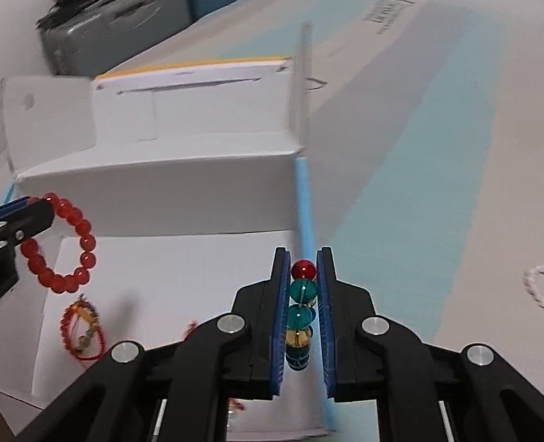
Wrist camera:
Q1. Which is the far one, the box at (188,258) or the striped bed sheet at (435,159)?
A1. striped bed sheet

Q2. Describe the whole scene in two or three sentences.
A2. Black gripper fingers hold a few beads, red and dark green among them, in front of an open white box. Beaded bracelets lie in the box, and a red beaded loop hangs on a black part at the left edge. The surface around the box is covered in fabric with broad pale stripes, and a dark grey object sits behind the box.

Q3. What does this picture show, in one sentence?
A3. It shows a black gripper holding a beaded item by an open white box with beaded jewelry in it, on pale striped fabric.

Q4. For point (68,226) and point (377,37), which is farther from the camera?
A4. point (377,37)

